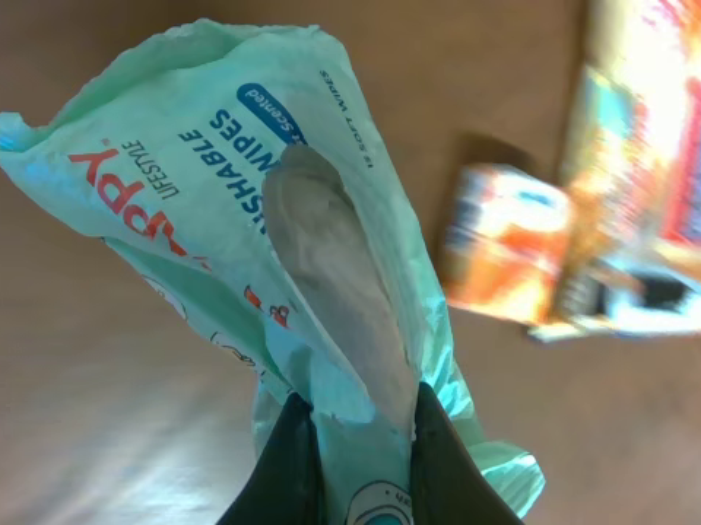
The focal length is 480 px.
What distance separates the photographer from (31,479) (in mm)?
209

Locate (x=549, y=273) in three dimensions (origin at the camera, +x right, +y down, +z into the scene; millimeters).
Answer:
(111, 6, 265)

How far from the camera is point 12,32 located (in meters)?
0.192

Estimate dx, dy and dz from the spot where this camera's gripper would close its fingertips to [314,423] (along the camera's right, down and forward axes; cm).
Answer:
(-0.5, -0.8, -1.6)

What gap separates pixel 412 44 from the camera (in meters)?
0.247

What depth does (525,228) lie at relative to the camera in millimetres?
260

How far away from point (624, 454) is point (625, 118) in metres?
0.222

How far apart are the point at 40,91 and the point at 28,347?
11.0 centimetres

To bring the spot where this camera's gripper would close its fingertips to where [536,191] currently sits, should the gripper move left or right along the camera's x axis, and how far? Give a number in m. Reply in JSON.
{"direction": "right", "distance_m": 0.102}

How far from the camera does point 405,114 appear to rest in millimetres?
249

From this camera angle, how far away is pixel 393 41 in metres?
0.243

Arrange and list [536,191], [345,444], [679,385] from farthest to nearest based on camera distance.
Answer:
[679,385]
[536,191]
[345,444]

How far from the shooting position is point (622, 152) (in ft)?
0.853

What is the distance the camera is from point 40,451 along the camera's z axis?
8.21 inches

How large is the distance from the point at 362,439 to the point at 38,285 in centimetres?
19.0

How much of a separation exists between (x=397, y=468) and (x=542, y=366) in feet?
0.842

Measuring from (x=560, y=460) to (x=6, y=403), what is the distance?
12.15 inches

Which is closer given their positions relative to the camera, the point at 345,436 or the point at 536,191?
the point at 345,436

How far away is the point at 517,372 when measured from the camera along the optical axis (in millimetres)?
288

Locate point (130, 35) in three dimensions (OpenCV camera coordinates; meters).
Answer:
(-0.096, -0.100, 0.205)

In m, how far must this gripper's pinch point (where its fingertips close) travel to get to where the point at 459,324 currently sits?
0.187

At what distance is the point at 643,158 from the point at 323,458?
0.261 meters

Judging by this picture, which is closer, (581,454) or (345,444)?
(345,444)

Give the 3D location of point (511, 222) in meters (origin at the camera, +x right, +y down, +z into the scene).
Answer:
(0.088, -0.022, 0.260)

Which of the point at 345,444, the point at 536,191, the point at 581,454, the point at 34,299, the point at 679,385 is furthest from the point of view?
the point at 679,385

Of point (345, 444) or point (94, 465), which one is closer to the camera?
point (345, 444)

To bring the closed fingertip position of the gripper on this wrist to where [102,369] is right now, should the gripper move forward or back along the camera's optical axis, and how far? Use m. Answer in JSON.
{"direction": "forward", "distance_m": 0.119}
